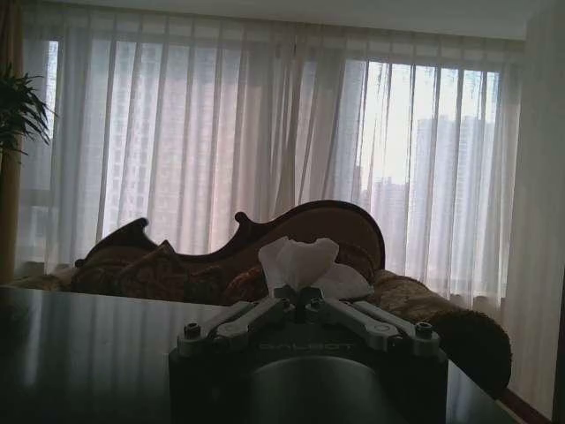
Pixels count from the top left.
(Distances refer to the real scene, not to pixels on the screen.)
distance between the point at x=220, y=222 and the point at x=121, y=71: 1.30 metres
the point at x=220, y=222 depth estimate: 2.48 metres
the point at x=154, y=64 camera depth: 2.46 metres
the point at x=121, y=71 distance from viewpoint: 2.46 metres
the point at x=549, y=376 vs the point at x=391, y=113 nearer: the point at x=549, y=376
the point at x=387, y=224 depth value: 2.50 metres
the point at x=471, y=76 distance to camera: 2.51 metres
